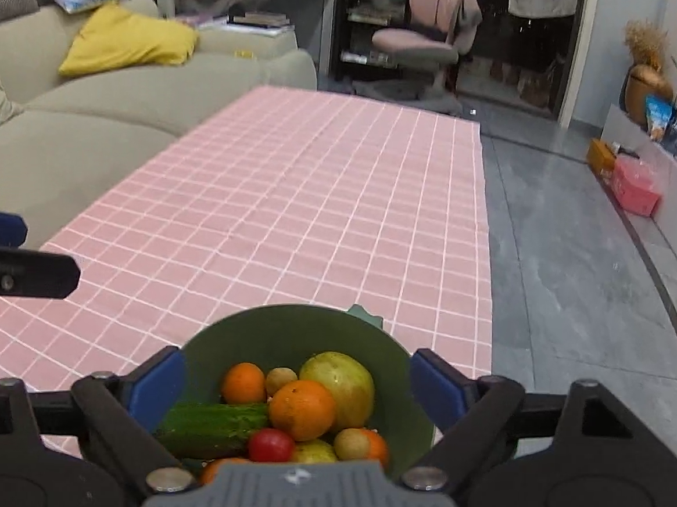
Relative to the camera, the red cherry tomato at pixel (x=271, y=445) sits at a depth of 262 millimetres.
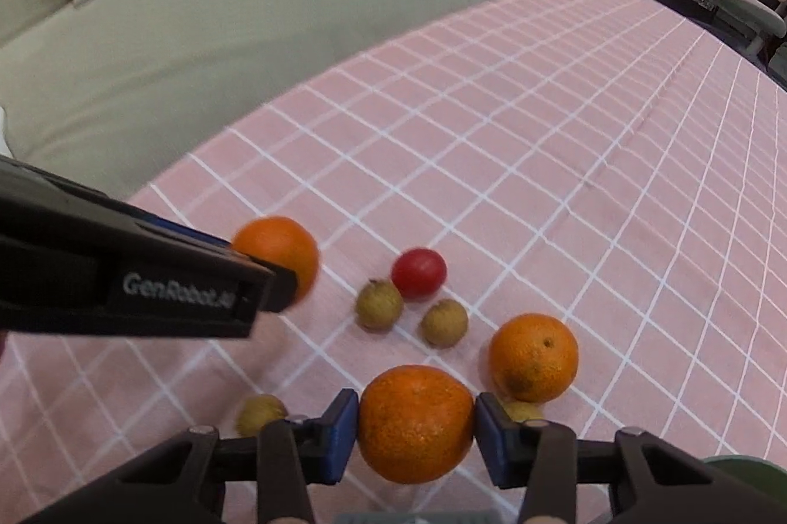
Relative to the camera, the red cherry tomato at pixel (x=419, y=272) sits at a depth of 239 millimetres.
